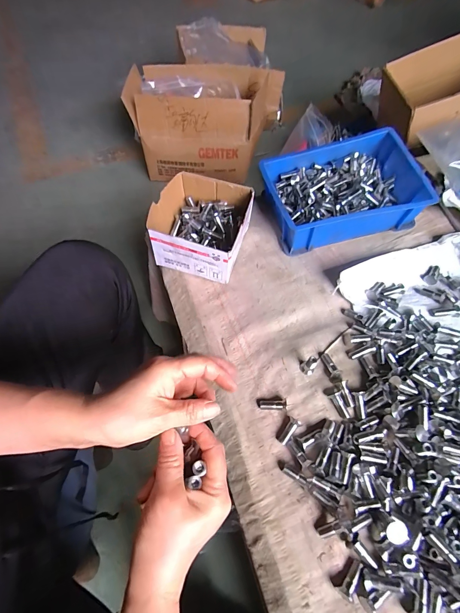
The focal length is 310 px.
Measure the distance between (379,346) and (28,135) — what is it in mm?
1530

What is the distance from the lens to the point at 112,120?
4.183 ft

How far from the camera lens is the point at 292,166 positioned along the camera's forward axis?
565 mm

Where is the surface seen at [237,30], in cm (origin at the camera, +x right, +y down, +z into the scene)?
(2.8, -108.5, 119.8)

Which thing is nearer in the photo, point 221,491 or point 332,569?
point 221,491

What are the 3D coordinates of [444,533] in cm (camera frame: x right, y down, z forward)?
(23.3, 24.6, 33.1)

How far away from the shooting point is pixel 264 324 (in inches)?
18.51

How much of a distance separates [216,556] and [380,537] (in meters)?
0.41

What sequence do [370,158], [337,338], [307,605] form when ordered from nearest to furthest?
[307,605] → [337,338] → [370,158]

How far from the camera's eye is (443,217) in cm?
59.4

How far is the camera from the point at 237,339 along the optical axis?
1.498ft

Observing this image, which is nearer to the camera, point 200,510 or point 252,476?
point 200,510

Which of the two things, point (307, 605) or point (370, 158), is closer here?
point (307, 605)

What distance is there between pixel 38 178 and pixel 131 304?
1.05 metres

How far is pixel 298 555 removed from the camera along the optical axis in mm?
329

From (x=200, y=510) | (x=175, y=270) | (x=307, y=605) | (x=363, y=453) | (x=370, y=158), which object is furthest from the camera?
(x=370, y=158)

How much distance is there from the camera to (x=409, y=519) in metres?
0.34

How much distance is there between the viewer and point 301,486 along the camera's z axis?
1.183 feet

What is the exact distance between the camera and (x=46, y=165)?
120.1 cm

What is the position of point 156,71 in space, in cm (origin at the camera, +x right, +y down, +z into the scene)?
(-24.1, -77.5, 100.6)

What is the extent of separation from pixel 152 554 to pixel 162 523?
0.065 ft

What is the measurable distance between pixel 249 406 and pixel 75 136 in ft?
4.53

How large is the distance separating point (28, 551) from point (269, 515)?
0.24 meters
